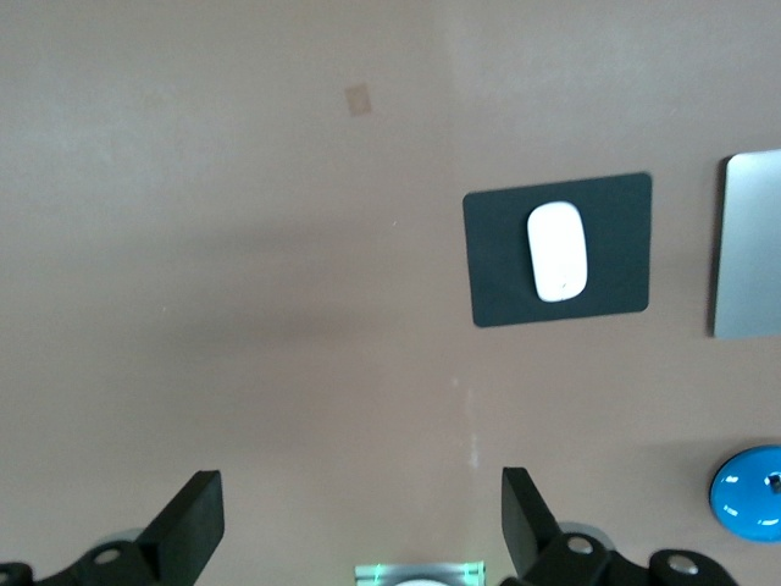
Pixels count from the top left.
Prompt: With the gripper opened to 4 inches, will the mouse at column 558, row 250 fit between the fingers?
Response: yes

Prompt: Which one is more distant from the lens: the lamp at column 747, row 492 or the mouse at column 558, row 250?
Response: The lamp, by depth.

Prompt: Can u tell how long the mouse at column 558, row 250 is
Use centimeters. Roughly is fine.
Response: Roughly 11 centimeters.

